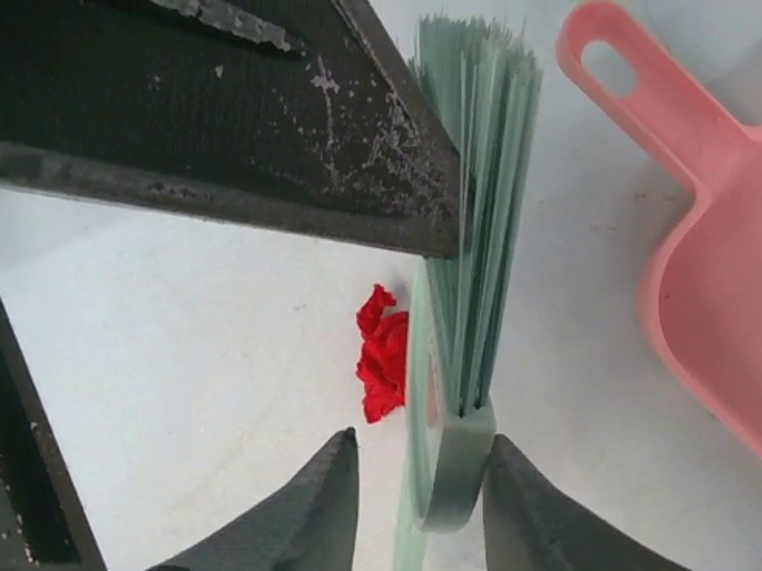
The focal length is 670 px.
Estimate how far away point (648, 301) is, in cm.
24.2
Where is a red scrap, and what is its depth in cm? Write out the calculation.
Pixel: (381, 363)
Endpoints: (382, 286), (382, 417)
Span in the image = 417 − 286 = 131 px
Physical span ≈ 5.2 cm
Distance from the camera = focal length × physical span / span in the image = 670 × 5.2 / 131 = 26.6 cm
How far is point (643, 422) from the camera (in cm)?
27.0
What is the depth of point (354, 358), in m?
0.277
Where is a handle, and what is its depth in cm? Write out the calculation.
Pixel: (668, 114)
Endpoints: (618, 124), (678, 62)
Span in the image = √((678 − 618)² + (124 − 62)²) = 86 px
Physical span ≈ 2.9 cm
Distance from the camera = focal length × physical span / span in the image = 670 × 2.9 / 86 = 22.6 cm
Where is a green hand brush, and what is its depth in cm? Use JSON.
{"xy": [477, 73], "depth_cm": 10.3}
